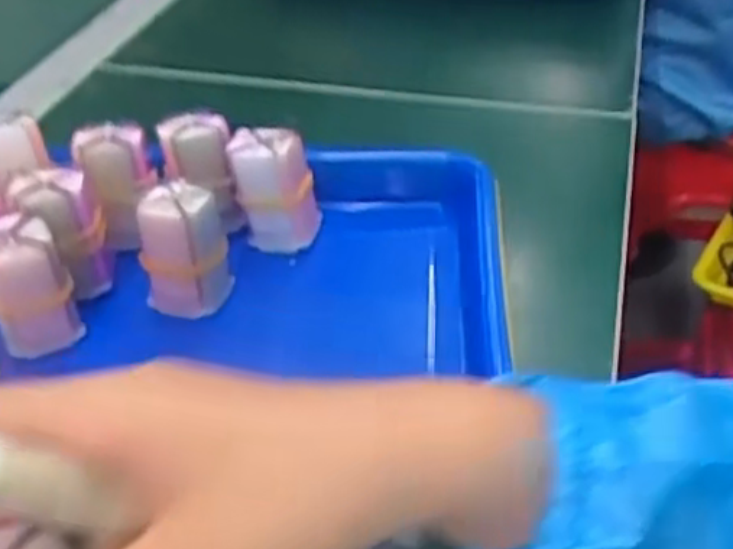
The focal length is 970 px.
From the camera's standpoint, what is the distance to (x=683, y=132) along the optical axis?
116.8 centimetres

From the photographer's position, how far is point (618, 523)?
259mm

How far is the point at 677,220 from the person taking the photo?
1.396 meters

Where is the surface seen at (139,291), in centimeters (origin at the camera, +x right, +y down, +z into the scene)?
(-11.3, 1.0, 52.5)

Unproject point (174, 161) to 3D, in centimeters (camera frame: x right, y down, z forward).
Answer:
(-9.3, -5.6, 51.4)

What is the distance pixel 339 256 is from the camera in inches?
21.23

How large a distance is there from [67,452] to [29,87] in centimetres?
53.6

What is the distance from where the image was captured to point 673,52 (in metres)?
1.111

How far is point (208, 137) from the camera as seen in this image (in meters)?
0.504

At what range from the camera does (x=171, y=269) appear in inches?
18.34

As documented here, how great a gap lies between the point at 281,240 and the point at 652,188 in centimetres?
90.3

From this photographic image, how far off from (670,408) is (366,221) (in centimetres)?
28.4

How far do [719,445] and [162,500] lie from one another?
0.162 m

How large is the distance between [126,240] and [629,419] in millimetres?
310

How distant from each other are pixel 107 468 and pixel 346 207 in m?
0.310

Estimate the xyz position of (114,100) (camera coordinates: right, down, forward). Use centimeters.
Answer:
(-17.7, -12.4, 75.4)

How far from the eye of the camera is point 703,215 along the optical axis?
1.394 m

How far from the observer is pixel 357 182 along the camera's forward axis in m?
0.548
